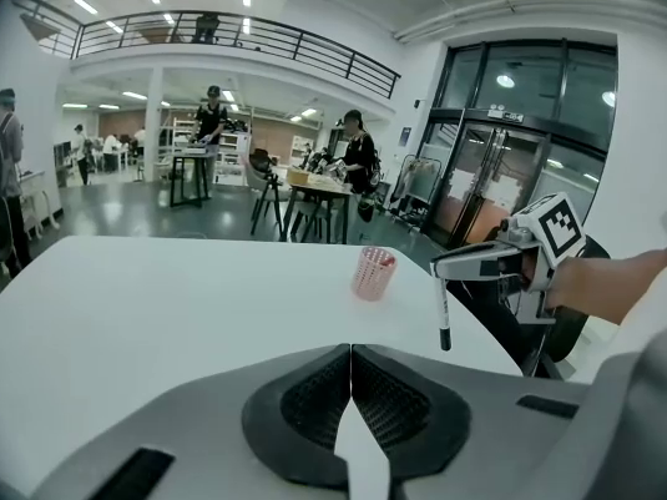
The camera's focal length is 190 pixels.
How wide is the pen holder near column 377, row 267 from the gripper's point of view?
7.5 centimetres wide.
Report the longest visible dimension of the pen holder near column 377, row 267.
Looks like 12.4 centimetres.
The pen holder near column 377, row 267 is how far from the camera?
38.0 centimetres, roughly.
